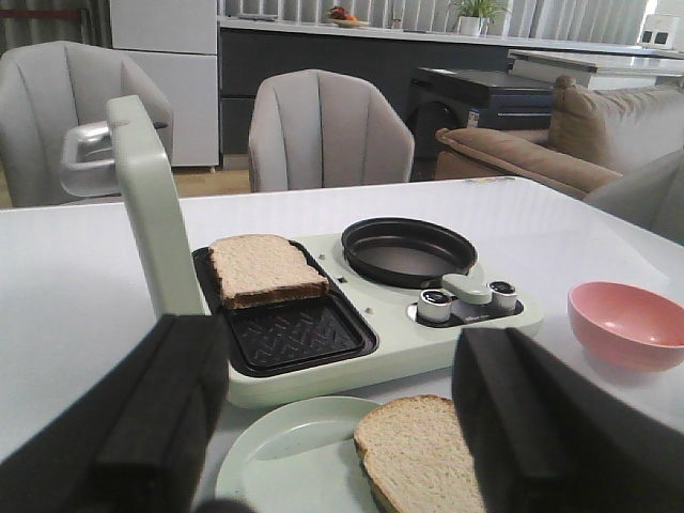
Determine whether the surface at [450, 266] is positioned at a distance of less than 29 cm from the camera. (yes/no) No
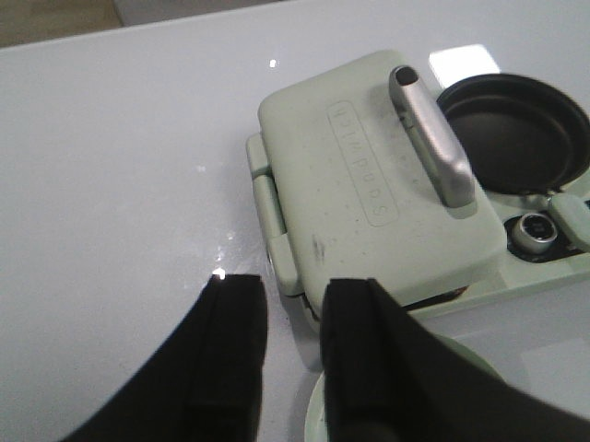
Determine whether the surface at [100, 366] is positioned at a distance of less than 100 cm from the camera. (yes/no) Yes
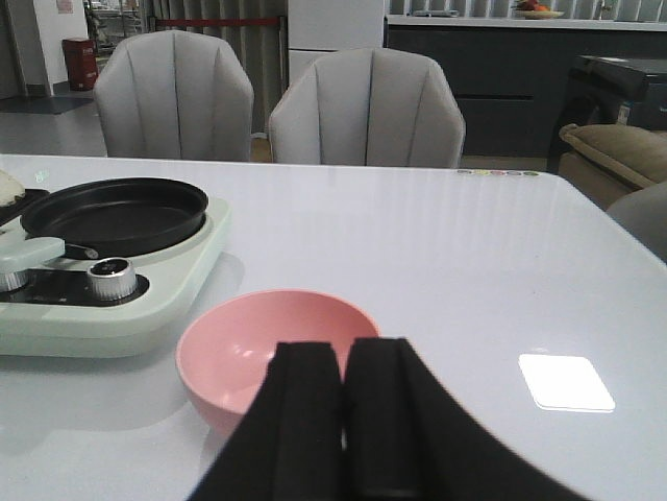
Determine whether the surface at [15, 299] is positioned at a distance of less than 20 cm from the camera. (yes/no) No
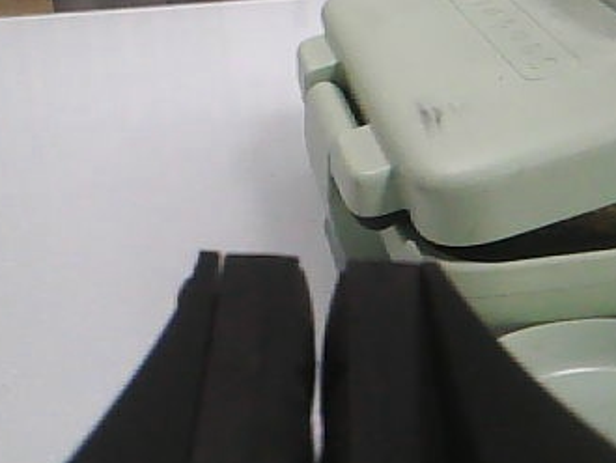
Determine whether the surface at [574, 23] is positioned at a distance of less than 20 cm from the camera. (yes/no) No
